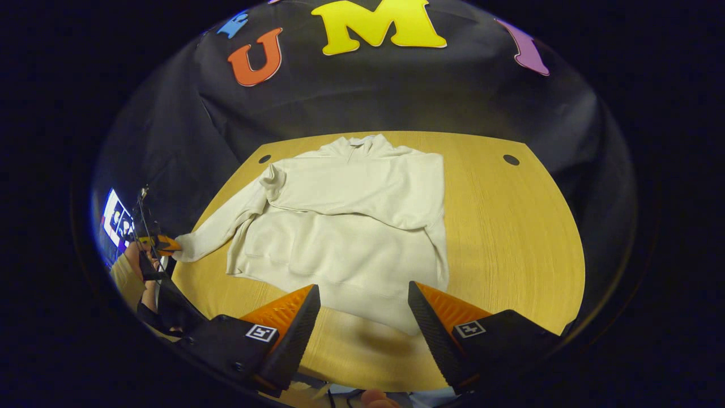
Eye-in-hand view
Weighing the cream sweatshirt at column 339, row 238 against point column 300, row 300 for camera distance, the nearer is point column 300, row 300.
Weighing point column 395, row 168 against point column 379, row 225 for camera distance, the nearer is point column 379, row 225.
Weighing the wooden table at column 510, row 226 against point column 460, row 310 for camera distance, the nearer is point column 460, row 310.
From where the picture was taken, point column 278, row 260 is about 294 millimetres away.
